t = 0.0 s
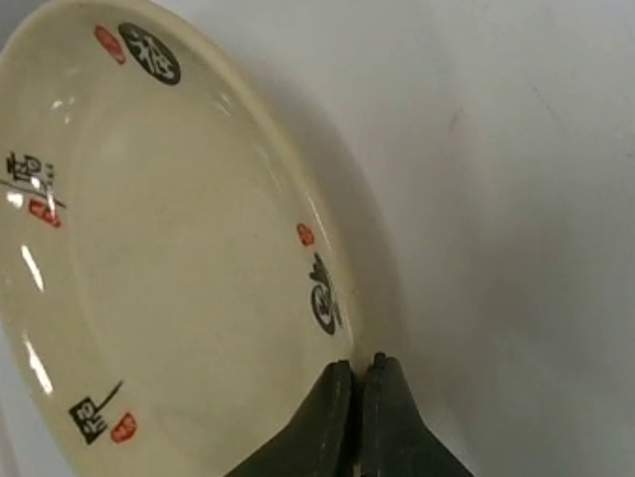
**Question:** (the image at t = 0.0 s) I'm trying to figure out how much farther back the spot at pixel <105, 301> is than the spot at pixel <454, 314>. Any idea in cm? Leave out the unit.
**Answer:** 6.0

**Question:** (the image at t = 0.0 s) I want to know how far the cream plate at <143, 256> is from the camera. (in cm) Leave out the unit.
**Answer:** 20.6

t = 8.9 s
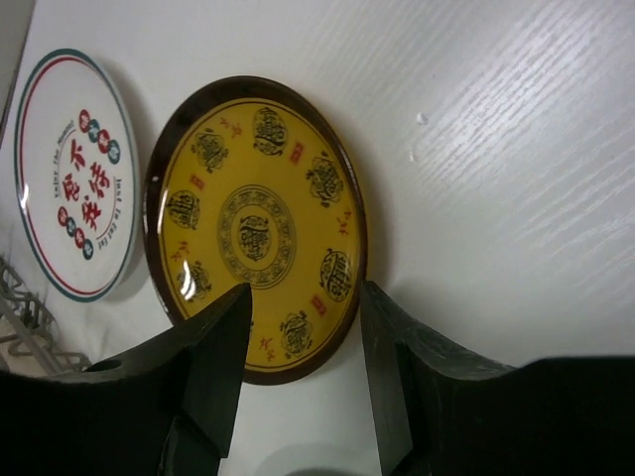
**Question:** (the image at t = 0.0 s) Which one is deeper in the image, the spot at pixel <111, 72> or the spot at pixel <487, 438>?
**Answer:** spot at pixel <111, 72>

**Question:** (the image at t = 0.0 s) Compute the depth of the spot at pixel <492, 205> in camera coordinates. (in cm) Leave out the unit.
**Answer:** 15.6

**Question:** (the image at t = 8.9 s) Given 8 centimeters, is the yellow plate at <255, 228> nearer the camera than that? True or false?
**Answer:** False.

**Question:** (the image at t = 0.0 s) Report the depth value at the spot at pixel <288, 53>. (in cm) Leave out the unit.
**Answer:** 20.4

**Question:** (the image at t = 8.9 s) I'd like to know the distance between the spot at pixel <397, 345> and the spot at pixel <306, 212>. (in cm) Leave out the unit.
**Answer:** 10.5

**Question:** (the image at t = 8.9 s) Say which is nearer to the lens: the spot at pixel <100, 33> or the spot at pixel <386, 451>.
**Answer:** spot at pixel <386, 451>

